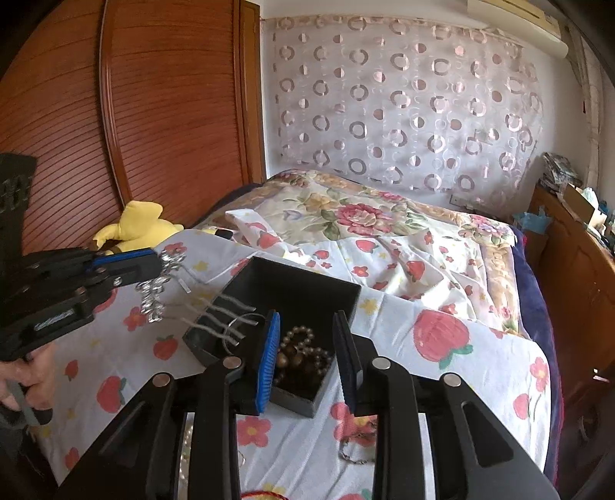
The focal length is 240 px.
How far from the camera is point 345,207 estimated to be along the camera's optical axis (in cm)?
107.5

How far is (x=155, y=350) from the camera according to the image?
0.226 m

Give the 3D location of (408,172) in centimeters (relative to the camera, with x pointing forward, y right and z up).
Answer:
(171.5, 83.1, 70.8)

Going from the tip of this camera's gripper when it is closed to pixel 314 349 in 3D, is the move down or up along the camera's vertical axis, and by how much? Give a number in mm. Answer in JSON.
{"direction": "down", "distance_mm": 53}

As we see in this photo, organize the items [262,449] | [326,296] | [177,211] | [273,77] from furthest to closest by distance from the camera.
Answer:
[273,77] > [177,211] > [326,296] > [262,449]

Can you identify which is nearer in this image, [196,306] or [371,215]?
[196,306]

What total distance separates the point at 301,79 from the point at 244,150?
1.059 metres

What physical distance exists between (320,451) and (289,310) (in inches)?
6.39

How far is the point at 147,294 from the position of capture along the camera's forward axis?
143 mm

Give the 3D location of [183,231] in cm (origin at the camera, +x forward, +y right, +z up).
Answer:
(43.4, -25.0, 5.7)

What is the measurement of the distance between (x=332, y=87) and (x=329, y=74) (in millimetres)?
123

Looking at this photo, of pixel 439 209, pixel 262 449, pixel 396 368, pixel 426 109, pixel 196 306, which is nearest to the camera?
pixel 396 368

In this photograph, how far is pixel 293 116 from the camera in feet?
6.016

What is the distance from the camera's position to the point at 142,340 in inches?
9.24

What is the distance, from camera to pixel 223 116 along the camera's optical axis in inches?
37.55

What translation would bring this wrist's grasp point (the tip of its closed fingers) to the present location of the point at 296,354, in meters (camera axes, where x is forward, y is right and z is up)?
(0.093, -0.011, -0.058)

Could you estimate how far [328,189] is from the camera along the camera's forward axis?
1.195 metres

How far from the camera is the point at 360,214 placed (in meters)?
1.029

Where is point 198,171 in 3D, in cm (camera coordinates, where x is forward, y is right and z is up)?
(95.2, -49.2, 40.0)

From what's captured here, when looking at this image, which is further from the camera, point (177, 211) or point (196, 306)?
point (177, 211)

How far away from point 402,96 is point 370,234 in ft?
4.296

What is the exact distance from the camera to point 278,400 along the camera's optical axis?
0.560 ft

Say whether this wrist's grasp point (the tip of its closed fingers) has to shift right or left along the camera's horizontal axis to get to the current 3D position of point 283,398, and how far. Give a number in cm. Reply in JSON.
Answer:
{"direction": "left", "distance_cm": 1.9}

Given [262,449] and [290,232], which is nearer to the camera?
[262,449]

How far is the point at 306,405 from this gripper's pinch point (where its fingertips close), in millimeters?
72

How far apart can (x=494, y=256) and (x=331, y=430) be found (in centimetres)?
98.6

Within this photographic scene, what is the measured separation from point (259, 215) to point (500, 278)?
0.994 m
